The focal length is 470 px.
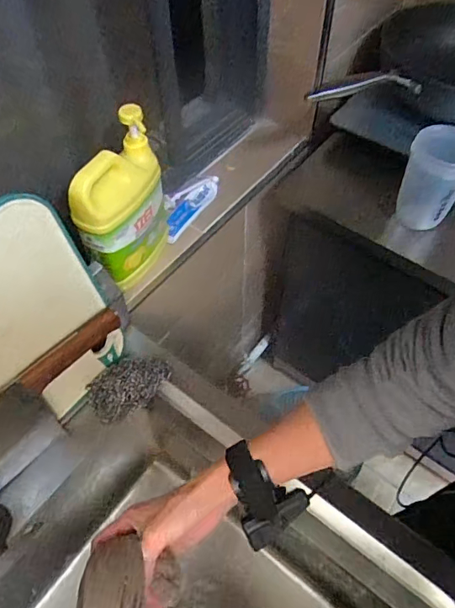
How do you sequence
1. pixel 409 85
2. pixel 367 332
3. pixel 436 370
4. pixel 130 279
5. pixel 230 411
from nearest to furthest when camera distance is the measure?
pixel 436 370 < pixel 230 411 < pixel 130 279 < pixel 409 85 < pixel 367 332

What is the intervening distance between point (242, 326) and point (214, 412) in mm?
651

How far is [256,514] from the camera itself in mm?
455

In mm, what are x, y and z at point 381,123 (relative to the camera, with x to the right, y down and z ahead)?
(279, -328, 839)

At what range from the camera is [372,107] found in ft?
2.70

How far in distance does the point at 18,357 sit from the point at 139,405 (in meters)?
0.15

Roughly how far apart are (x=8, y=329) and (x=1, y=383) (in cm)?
5.7

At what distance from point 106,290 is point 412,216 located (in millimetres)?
511

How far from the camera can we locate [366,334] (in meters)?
1.23

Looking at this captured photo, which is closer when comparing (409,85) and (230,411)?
(230,411)

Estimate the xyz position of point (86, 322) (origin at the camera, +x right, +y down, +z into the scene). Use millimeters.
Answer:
(-166, 22, 562)

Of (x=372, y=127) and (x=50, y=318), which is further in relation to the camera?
(x=372, y=127)

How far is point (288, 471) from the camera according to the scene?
17.69 inches

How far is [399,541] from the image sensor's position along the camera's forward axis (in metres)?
0.53

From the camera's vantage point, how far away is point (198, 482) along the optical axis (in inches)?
18.03

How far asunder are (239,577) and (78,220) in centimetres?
55.6

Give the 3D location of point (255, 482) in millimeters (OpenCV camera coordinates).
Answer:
(27, 173, 465)

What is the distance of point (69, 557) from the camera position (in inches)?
27.48

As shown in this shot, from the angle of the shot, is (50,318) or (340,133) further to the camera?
(340,133)

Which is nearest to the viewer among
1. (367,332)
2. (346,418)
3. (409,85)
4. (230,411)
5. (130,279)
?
(346,418)

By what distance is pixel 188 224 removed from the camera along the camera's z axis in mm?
825

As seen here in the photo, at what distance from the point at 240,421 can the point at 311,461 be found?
167 mm

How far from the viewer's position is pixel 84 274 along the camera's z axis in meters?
0.55
